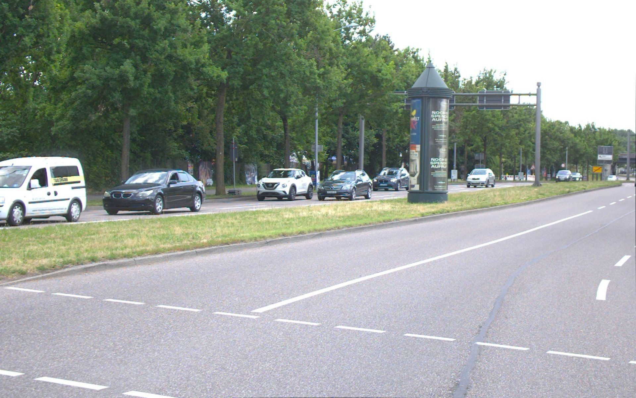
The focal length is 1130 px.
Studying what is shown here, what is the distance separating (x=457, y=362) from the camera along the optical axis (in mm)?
9250

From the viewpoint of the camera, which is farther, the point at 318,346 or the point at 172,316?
the point at 172,316

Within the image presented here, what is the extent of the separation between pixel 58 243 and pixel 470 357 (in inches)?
375

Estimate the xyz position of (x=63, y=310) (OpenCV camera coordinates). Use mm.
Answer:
(-2472, 1126, 11130)

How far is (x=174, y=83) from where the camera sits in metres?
47.5

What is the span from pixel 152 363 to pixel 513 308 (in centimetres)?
571

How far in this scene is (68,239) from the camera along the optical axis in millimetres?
18319

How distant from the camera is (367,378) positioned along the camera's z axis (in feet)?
27.5

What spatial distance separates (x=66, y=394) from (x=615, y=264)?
47.2ft

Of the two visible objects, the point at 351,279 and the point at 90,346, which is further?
the point at 351,279

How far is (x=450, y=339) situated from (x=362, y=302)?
8.59ft

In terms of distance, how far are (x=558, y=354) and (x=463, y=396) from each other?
2.34m

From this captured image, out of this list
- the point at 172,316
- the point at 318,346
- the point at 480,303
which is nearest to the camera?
the point at 318,346

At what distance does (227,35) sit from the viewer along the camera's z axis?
52.4 m

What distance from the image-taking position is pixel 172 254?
16.9 metres

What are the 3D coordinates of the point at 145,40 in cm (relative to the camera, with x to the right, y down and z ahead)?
(-678, -611, 4526)

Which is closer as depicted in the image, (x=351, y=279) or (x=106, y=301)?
(x=106, y=301)

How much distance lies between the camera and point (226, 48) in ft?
176

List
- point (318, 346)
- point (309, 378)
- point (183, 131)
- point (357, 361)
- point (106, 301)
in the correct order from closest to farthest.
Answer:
1. point (309, 378)
2. point (357, 361)
3. point (318, 346)
4. point (106, 301)
5. point (183, 131)

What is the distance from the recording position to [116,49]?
5495 cm

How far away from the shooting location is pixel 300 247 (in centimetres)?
2028

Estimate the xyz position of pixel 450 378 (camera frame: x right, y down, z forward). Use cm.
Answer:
(102, 137, 855)

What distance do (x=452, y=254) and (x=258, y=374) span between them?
40.3 feet
